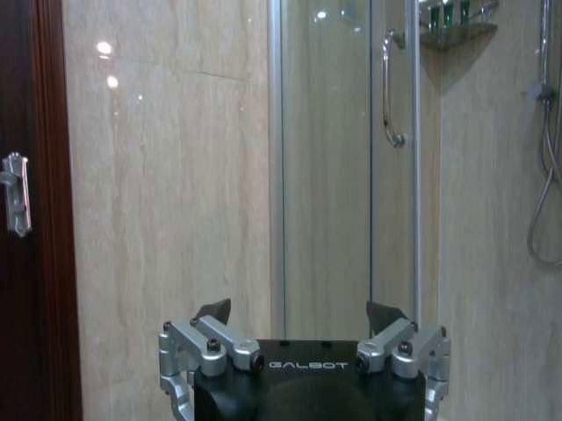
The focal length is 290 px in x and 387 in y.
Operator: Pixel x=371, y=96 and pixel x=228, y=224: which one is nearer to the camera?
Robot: pixel x=371, y=96
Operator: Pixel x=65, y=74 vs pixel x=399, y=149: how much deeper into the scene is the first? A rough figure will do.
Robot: 4 inches
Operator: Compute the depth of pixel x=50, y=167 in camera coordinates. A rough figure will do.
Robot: 24 inches
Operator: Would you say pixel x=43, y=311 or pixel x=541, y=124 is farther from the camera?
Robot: pixel x=541, y=124
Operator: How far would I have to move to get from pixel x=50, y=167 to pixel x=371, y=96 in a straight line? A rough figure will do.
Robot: 27 inches
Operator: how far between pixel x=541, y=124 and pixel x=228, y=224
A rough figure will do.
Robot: 43 inches
